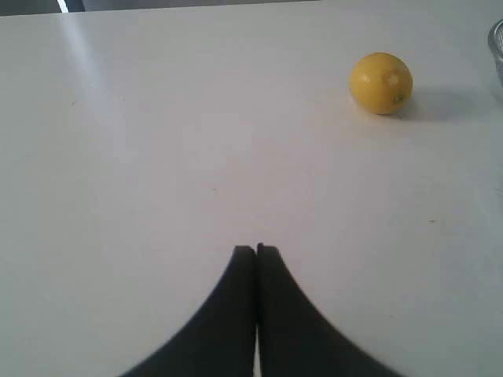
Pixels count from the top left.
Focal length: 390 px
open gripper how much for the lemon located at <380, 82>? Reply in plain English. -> I'd say 0.064m.
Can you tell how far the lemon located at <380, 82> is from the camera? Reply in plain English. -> Around 0.373m.
